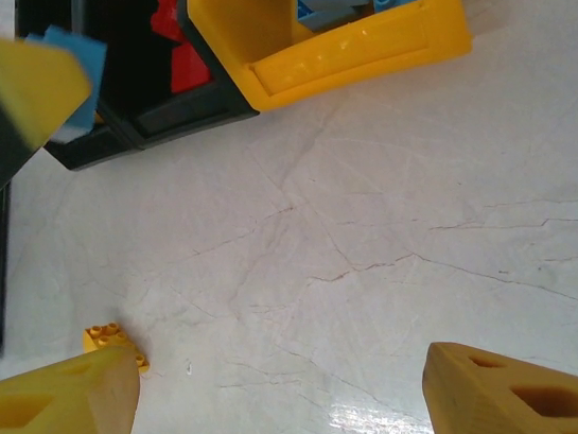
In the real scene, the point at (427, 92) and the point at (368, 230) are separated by 0.079m, point to point.
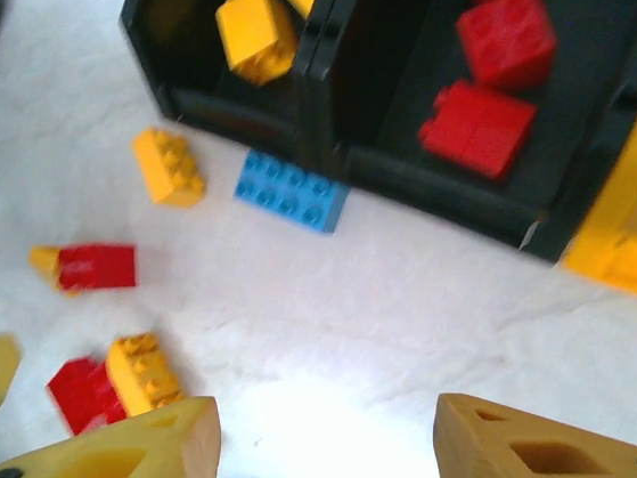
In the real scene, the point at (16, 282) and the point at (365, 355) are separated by 0.319m, point to point.
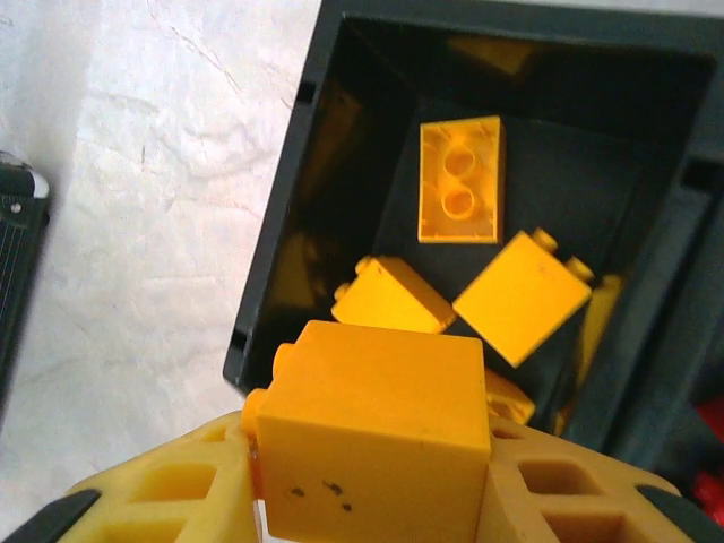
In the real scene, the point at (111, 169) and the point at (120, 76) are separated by 0.063m, point to point.
